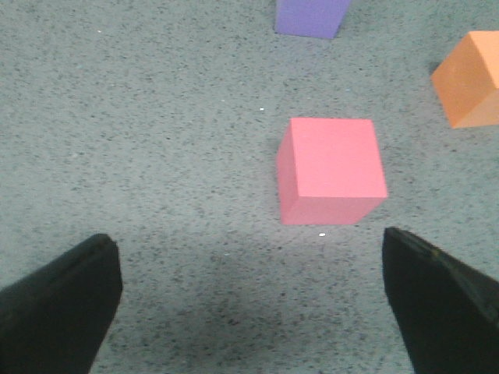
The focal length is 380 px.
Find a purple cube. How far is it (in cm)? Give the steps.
Pixel: (311, 17)
Edge pixels: (275, 19), (342, 19)
Size in the image = 342 − 275 = 67 px
Real size ≈ 6.3 cm
Depth = focal length × real size ÷ size in the image = 380 × 6.3 ÷ 67 = 35.7 cm
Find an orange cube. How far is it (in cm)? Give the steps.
Pixel: (472, 79)
Edge pixels: (464, 35), (464, 127)
Size in the image = 127 − 35 = 92 px
Real size ≈ 8.1 cm
Depth = focal length × real size ÷ size in the image = 380 × 8.1 ÷ 92 = 33.5 cm
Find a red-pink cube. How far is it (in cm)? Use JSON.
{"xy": [330, 167], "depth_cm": 25.4}
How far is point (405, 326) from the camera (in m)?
0.097
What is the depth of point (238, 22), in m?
0.385
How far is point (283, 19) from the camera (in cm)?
36.8
